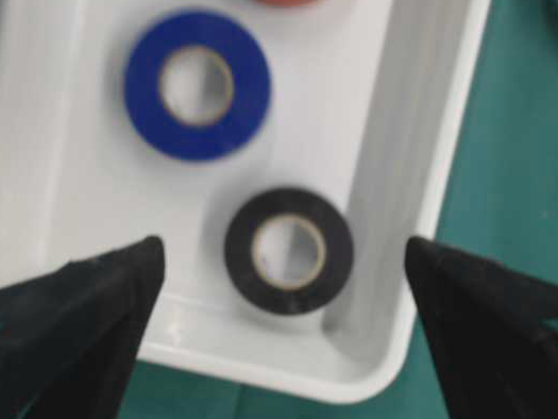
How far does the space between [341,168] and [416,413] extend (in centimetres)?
13.9

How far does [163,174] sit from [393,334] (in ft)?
0.474

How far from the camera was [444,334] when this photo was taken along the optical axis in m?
0.140

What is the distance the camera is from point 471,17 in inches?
12.12

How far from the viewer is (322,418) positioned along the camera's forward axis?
0.369 m

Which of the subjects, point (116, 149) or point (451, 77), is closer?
point (451, 77)

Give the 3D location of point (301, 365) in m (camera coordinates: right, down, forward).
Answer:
(0.011, 0.079, 0.340)

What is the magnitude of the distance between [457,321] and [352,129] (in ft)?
0.765

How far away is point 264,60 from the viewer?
332mm

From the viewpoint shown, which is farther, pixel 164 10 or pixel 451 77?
pixel 164 10

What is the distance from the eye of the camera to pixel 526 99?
1.150ft

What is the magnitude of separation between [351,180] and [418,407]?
13.0 centimetres

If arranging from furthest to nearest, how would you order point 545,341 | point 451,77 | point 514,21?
1. point 514,21
2. point 451,77
3. point 545,341

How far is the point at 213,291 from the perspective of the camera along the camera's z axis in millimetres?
364

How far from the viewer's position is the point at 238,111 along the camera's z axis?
33.4cm

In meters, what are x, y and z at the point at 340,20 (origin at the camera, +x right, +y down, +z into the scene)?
(0.032, -0.097, 0.349)

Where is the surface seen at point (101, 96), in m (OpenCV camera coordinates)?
(-0.093, -0.060, 0.356)

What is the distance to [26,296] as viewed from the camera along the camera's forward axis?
11.3 cm

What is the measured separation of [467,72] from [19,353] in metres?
0.264

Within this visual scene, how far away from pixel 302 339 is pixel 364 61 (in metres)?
0.150

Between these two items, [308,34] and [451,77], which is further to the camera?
[308,34]

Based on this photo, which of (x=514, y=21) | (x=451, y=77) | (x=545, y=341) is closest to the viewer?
(x=545, y=341)

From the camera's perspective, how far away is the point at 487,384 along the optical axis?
0.426 ft
